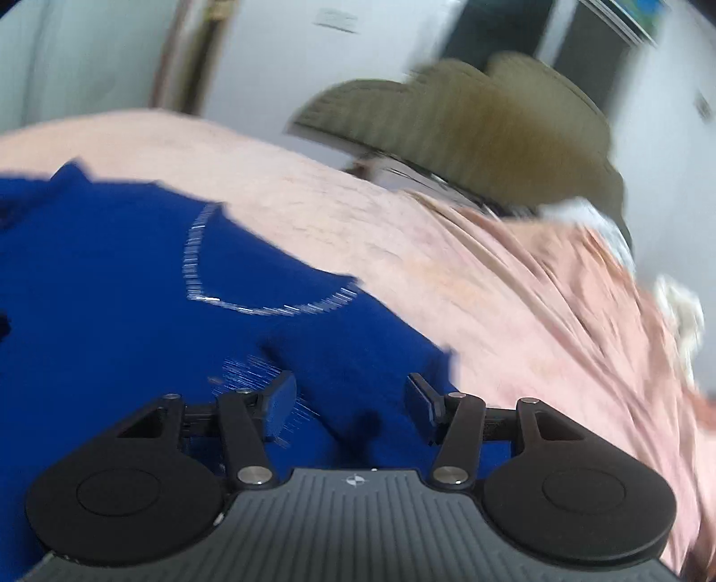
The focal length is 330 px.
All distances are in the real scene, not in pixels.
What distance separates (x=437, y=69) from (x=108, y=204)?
1.380 meters

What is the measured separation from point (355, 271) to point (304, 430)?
0.644 ft

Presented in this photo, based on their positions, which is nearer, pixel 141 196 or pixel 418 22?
pixel 141 196

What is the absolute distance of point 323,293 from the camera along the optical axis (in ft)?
0.882

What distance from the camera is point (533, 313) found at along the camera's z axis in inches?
16.07

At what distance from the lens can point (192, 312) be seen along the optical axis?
0.191 m

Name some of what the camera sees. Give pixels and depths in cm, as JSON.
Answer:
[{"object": "sweater", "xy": [112, 269], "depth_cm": 18.6}]

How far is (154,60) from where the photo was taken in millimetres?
1033

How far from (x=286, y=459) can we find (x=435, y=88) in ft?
4.820

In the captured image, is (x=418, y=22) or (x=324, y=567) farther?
(x=418, y=22)

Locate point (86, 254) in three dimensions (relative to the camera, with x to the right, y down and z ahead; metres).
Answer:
(-0.197, -0.034, 0.185)

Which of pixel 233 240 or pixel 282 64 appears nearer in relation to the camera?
pixel 233 240

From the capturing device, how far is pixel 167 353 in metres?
0.161

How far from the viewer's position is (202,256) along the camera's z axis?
0.242m

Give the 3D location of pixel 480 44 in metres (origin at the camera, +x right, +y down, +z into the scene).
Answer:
(0.574, -1.176, 1.113)

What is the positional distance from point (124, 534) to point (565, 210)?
904 millimetres

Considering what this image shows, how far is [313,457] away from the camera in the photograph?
0.149 meters

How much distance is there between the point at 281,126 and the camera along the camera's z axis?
1.319 m
